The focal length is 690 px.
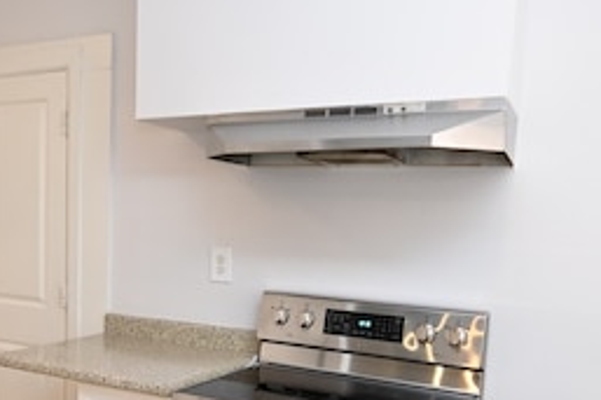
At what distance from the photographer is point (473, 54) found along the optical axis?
5.95 ft

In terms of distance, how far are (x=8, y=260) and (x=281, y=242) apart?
1.34 meters

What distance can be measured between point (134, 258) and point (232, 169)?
0.55 metres

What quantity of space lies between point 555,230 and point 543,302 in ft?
0.68

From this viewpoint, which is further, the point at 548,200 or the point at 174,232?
the point at 174,232

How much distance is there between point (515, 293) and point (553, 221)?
0.75 ft

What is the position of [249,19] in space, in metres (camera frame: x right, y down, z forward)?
(-0.16, -0.49, 2.04)

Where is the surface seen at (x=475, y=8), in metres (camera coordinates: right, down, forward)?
(0.41, -0.44, 1.82)

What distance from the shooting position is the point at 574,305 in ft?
6.73

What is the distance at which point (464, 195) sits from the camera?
2174 mm

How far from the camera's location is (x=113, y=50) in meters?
2.74

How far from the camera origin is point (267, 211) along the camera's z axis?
2.43 m

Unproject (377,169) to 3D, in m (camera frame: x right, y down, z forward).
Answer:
(0.23, -0.08, 2.29)

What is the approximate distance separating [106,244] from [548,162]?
1.61 metres

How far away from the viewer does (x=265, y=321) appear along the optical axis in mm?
2337

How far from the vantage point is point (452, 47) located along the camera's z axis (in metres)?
1.83

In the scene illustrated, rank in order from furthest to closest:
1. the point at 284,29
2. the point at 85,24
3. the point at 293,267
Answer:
the point at 85,24, the point at 293,267, the point at 284,29

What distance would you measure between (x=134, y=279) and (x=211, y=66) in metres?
0.98

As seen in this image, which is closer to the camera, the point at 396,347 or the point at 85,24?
the point at 396,347

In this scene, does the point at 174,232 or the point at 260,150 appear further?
the point at 174,232

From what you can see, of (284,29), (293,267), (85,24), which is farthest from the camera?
(85,24)

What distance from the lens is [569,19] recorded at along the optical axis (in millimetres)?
2092

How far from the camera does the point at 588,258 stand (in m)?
2.04
